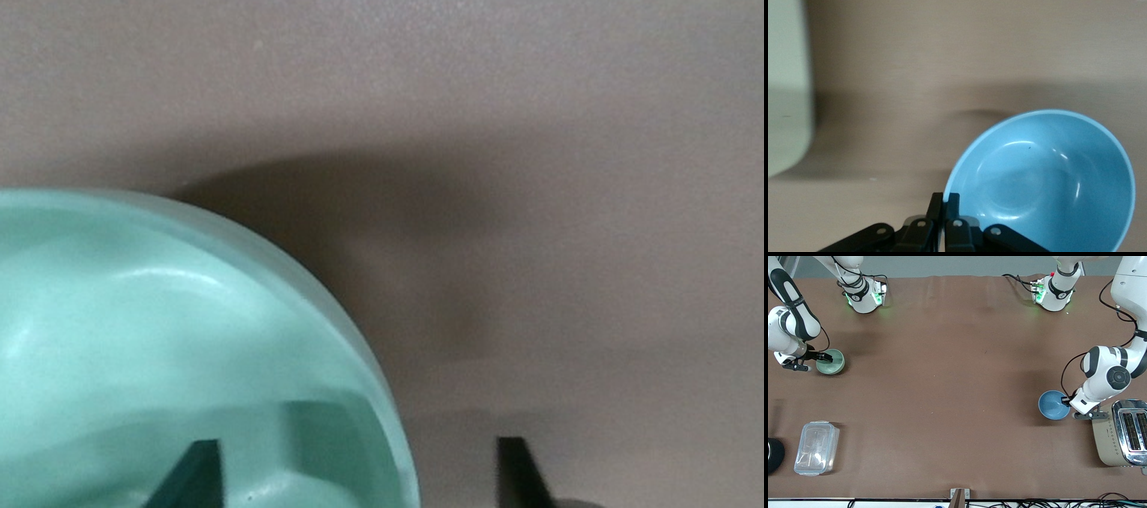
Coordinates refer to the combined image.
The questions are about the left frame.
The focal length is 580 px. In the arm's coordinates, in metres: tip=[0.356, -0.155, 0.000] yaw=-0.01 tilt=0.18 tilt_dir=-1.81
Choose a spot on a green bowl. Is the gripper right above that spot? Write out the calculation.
Green bowl: at (92, 336)
Where the gripper would land: (359, 458)
Error right in the picture ≈ -0.072 m
Error up in the picture ≈ 0.037 m
Picture right, in the arm's axes = (cos(yaw), sin(yaw)) = (cos(-0.01), sin(-0.01)) = (1.000, -0.010)
Picture up, in the arm's axes = (-sin(yaw), cos(yaw)) = (0.010, 1.000)
Move = error right * picture right + error up * picture up = -0.072 * (1.000, -0.010) + 0.037 * (0.010, 1.000) = (-0.072, 0.038) m
Target = tip + move = (0.356, -0.155) + (-0.072, 0.038) = (0.284, -0.117) m
Length of the move = sqrt((-0.072)^2 + 0.038^2) = 0.081 m
Lined up (within 0.02 m)? 0.081 >= 0.02, so no
